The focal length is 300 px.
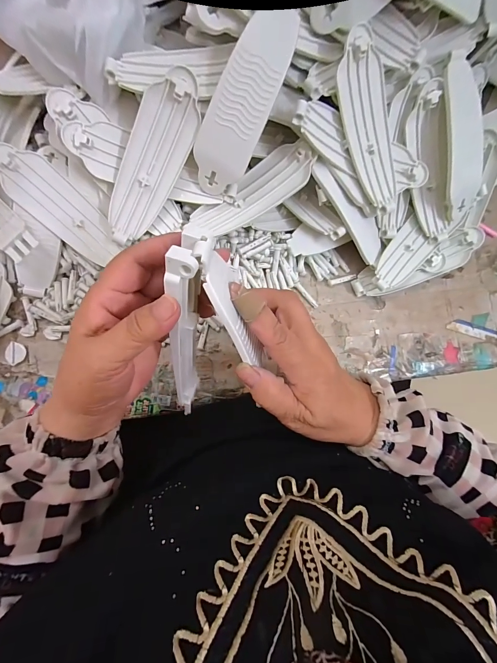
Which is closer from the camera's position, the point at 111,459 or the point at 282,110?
the point at 111,459

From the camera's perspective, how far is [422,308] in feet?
1.293

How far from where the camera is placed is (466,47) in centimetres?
30.7

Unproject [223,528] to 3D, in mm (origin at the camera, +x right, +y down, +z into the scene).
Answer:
(-15, 117, 178)

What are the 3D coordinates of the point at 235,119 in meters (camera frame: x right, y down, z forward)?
(-0.012, -0.188, 0.266)

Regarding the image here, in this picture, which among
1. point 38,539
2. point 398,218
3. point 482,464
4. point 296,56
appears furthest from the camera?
point 398,218

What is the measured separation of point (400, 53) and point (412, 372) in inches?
13.50

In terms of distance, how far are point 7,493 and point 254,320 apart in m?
0.194

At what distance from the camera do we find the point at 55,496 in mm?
198

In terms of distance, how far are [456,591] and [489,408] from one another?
1.499 meters

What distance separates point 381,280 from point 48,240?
0.373 metres

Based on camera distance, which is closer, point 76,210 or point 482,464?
point 482,464

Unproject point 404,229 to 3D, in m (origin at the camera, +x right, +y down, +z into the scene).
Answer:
(0.189, -0.123, 0.363)

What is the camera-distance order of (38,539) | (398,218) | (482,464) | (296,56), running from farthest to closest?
(398,218) > (296,56) > (482,464) > (38,539)

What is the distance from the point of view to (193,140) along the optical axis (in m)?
0.284

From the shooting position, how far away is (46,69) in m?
0.289

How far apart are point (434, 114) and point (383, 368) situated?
0.286 meters

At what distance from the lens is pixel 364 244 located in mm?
352

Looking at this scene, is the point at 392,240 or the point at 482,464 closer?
the point at 482,464

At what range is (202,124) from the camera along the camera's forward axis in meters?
0.275

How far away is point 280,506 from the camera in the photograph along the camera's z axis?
0.641ft

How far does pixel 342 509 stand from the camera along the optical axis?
183 millimetres

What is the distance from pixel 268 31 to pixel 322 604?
386mm
